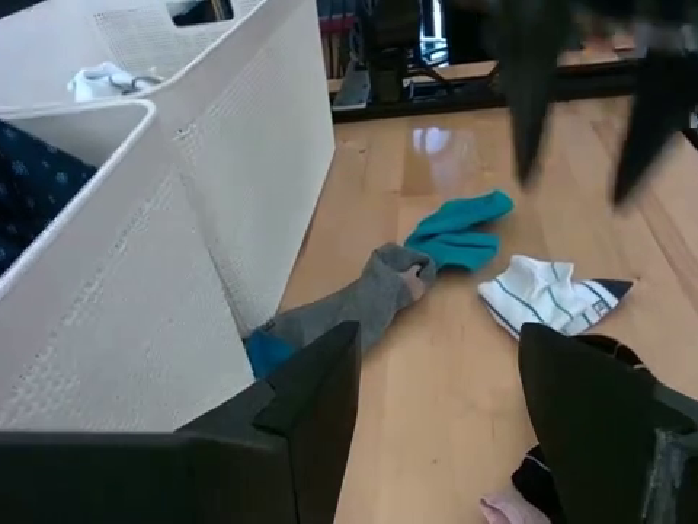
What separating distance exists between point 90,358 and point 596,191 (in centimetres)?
52.4

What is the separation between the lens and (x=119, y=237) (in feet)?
0.718

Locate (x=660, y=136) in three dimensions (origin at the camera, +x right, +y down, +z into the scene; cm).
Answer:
(15.9, -6.4, 22.6)

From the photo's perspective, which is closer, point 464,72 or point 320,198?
point 320,198

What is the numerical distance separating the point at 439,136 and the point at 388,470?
20.03 inches

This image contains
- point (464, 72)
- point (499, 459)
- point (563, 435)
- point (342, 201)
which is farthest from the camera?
point (464, 72)

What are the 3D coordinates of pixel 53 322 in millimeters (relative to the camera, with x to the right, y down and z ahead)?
(-106, 22, 177)

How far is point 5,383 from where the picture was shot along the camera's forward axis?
156mm

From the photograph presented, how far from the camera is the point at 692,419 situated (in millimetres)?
57

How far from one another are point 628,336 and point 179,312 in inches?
13.27

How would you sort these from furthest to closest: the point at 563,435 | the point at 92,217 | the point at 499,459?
1. the point at 499,459
2. the point at 92,217
3. the point at 563,435

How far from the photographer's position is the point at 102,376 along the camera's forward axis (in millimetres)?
206

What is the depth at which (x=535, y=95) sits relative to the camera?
22.7cm

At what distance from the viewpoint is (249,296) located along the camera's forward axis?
14.95 inches

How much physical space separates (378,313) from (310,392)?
0.329m

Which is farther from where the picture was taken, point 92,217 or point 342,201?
point 342,201

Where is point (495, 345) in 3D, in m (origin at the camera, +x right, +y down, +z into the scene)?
(0.120, 0.069, 0.377)

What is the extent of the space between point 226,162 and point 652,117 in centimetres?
26.6

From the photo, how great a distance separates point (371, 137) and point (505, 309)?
1.358 ft

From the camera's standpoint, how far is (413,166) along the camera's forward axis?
0.628 metres

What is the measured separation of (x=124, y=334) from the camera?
22.1 cm

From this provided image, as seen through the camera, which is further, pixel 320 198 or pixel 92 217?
pixel 320 198

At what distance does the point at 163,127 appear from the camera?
0.276m
